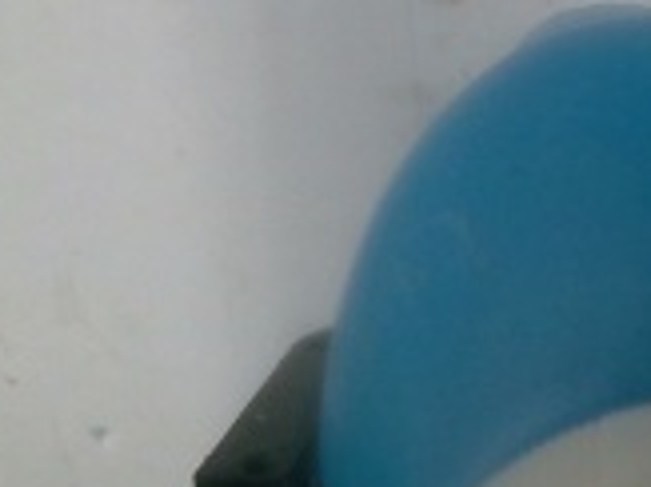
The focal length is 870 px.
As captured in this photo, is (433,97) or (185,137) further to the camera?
(185,137)

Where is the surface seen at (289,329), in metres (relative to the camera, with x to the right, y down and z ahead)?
(-0.009, 0.025, 0.258)

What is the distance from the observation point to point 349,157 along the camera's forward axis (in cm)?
23.7

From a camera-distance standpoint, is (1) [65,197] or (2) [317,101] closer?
(2) [317,101]

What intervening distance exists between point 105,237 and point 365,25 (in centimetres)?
10.0

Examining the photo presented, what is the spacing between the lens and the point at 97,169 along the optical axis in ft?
0.870

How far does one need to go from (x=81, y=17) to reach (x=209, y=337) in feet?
0.302

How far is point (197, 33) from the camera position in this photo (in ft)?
0.797

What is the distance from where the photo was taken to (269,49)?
23.7 cm

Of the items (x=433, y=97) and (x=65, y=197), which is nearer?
(x=433, y=97)

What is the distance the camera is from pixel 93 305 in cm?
27.9

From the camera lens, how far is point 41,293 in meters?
0.284

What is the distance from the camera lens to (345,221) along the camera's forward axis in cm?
24.2

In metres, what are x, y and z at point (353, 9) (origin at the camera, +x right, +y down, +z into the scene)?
(0.008, -0.058, 0.226)

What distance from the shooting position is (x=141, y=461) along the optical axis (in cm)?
29.0

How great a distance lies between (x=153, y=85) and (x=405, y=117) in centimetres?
6.9

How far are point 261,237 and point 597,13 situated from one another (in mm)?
109

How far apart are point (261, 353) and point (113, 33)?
3.71 inches

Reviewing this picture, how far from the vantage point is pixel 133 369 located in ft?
0.922

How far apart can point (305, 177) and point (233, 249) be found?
3.1cm

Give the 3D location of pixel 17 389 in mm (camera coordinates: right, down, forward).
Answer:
(-94, 47, 298)
